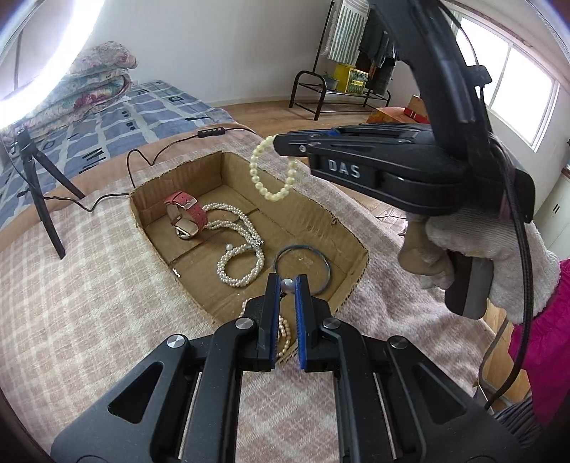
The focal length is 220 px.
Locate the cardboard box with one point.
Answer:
[356,267]

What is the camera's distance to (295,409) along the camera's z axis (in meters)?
0.156

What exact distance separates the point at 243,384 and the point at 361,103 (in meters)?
3.194

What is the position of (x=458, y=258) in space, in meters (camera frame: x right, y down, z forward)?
(0.114, 0.022, 0.110)

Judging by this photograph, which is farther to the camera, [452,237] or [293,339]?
[293,339]

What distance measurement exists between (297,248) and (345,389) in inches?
9.28

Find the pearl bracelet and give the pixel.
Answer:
(273, 169)

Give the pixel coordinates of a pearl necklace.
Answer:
[284,329]

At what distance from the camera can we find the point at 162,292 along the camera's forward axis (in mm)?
213

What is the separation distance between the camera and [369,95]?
2.202 meters

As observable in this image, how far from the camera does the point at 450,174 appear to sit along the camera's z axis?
0.062m

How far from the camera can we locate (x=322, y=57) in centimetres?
163.1

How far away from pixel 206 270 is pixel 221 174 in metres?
0.168

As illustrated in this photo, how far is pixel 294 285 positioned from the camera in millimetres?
114

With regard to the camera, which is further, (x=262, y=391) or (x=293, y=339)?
(x=293, y=339)

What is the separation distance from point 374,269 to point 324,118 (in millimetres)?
1757

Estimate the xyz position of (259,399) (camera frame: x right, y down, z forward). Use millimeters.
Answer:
(-25, 167, 160)

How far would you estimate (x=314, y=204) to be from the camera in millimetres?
269

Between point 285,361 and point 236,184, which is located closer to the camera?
point 285,361

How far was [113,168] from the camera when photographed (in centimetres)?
34.0
